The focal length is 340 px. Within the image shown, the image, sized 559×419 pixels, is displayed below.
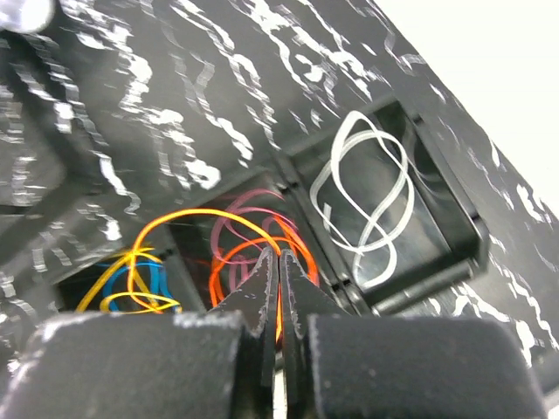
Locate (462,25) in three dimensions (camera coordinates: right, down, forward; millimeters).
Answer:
(185, -194, 349)

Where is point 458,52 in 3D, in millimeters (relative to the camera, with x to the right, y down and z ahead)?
(180, -165, 348)

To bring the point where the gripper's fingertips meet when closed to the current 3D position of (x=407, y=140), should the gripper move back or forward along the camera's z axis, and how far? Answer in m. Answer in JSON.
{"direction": "forward", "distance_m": 0.151}

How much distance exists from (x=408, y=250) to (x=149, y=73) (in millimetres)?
347

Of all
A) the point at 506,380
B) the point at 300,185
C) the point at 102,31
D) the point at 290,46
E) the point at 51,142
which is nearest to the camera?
the point at 506,380

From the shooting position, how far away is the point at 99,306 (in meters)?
0.350

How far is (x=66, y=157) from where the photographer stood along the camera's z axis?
1.128 feet

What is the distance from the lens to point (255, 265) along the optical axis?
0.122m

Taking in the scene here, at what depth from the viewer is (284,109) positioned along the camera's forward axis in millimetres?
370

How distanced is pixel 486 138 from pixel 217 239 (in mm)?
295

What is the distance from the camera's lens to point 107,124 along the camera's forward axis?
39.7 centimetres

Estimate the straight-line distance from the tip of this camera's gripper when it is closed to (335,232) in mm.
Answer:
211

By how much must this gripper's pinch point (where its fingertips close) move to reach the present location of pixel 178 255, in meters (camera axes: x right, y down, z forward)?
(-0.088, 0.017, 0.146)

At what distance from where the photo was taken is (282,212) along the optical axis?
0.361 metres

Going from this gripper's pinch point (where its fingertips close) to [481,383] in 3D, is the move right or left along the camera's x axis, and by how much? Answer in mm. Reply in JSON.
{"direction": "right", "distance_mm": 20}

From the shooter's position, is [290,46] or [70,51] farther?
[70,51]

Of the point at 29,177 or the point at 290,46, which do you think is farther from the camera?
the point at 29,177

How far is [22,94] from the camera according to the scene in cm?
41.1

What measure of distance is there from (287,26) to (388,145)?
17.5 cm

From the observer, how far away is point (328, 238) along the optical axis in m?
0.277

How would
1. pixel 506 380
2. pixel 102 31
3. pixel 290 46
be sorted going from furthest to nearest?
pixel 102 31 → pixel 290 46 → pixel 506 380

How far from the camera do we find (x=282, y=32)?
375 millimetres

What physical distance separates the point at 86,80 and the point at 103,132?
68mm

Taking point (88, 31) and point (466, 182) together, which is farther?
point (88, 31)

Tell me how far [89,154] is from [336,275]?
0.319 metres

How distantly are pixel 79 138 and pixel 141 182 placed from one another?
9.8 cm

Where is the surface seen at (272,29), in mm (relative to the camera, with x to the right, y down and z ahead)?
(-11, -204, 377)
